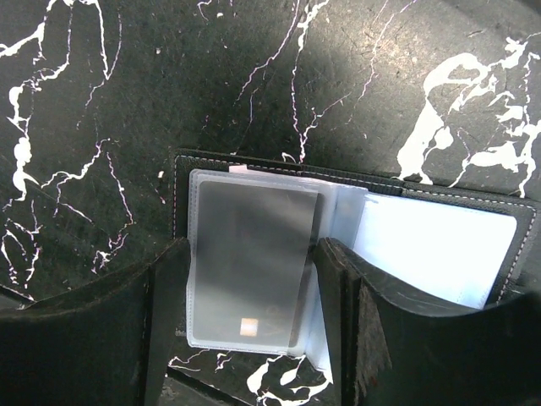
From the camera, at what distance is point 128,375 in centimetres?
8.0

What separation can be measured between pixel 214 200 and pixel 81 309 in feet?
0.275

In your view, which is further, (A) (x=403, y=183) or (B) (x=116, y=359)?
(A) (x=403, y=183)

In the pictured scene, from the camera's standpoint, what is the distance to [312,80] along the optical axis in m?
0.132

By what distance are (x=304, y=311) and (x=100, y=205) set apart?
0.376 ft

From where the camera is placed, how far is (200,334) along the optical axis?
0.170 metres

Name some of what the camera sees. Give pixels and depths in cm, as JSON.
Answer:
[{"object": "pale inner panel", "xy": [434, 245], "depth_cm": 14.3}, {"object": "grey credit card", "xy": [254, 223], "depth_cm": 14.7}]

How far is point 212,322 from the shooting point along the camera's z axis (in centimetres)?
16.7

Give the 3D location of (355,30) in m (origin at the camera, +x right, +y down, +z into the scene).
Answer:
(0.031, -0.065, 0.123)

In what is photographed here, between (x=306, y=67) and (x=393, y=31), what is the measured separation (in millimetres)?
34

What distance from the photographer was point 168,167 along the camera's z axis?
15.3cm

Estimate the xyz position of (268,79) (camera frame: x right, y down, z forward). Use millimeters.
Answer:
(-1, -51, 134)

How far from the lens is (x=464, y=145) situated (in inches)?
5.22

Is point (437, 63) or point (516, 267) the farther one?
point (516, 267)

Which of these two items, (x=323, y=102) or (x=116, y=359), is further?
(x=323, y=102)

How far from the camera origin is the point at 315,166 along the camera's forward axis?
14.3 centimetres

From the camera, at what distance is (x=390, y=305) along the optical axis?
6.9 centimetres

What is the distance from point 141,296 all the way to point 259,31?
10.4 centimetres
